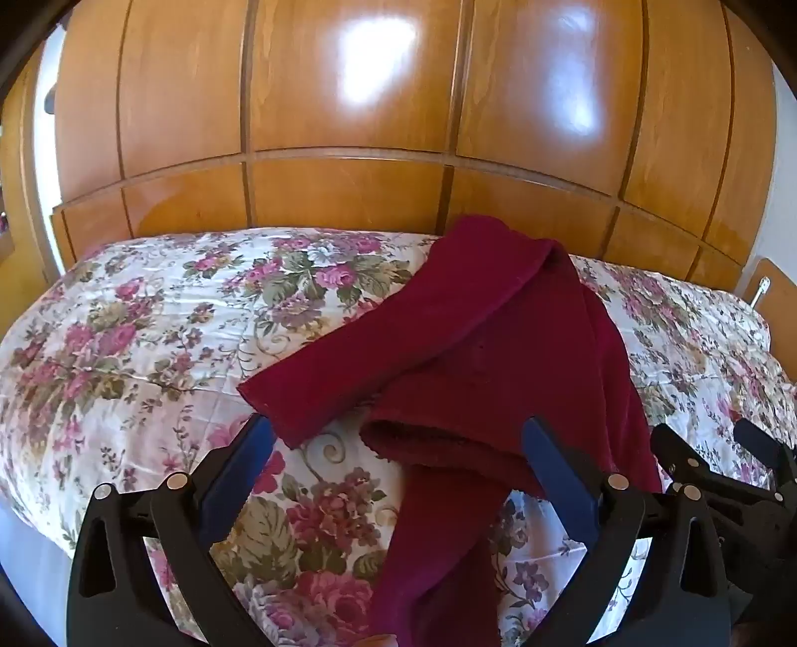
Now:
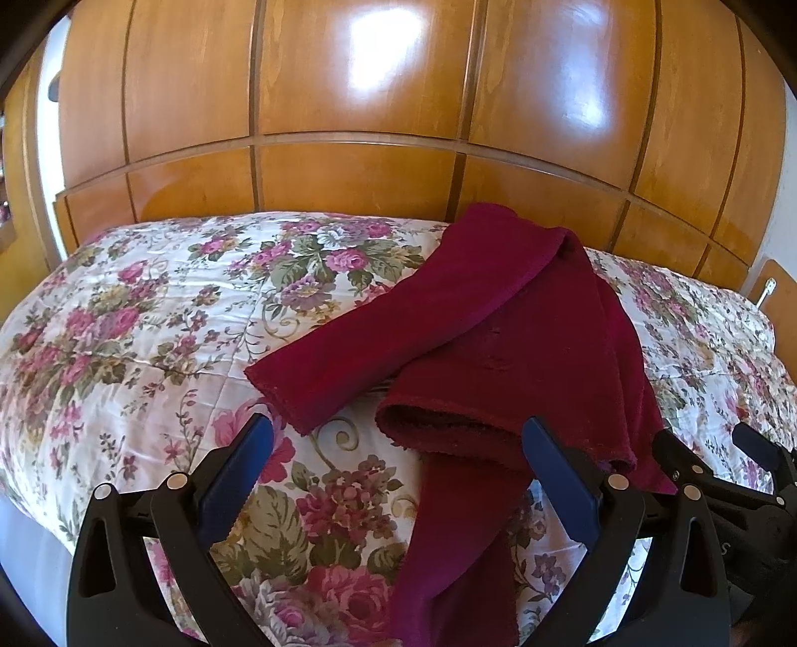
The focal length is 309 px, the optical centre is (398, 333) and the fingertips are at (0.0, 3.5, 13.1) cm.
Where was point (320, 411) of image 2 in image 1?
[309, 425]
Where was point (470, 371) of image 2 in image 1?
[450, 388]
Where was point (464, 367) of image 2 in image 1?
[444, 384]
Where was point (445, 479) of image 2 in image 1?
[426, 489]
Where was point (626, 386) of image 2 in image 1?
[610, 396]
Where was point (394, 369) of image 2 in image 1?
[381, 384]
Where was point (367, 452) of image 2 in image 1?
[353, 464]
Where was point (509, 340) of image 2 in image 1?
[490, 356]
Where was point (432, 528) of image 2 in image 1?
[414, 534]
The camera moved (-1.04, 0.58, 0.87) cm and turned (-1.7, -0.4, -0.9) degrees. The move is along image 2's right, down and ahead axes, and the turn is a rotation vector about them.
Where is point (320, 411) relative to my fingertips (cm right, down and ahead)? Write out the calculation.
Match in image 1: (309, 425)
Lens distortion: too large to triangulate
Estimated depth: about 15.0 cm
Right of the camera: about -4.0 cm
Down from the camera: about 4.0 cm
From the fingertips = (right, down, depth) - fingertips = (-4.0, 4.0, 15.0) - (0.0, 3.5, 13.1) = (-4.0, 0.5, 1.9) cm
Would closing now pinch that exact spot? no
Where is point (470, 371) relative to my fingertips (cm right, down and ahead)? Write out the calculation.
Match in image 1: (450, 388)
Lens distortion: small
With the camera's turn undone = (450, 388) rotated by (1.7, 0.4, 0.9) degrees = (451, 379)
Parallax in x = 451 - 470 = -19 px
Pixels from centre = 451 - 398 = 53 px
Depth = (focal length * move right - pixels from centre * move ahead) / parallax = (309 * (-1.04) - 53 * 0.87) / (-19) = (-321.36 - 46.11) / (-19) = -367.47 / (-19) = 19.3 cm
Right of the camera = (x - centre x) * depth / focal length = (470 - 398) * 19.3 / 309 = 4.5 cm
Down from the camera = (y - centre y) * depth / focal length = (371 - 333) * 19.3 / 309 = 2.4 cm
From the fingertips = (right, down, depth) - fingertips = (4.5, 2.4, 19.3) - (0.0, 3.5, 13.1) = (4.5, -1.1, 6.2) cm
Would closing now pinch that exact spot? no
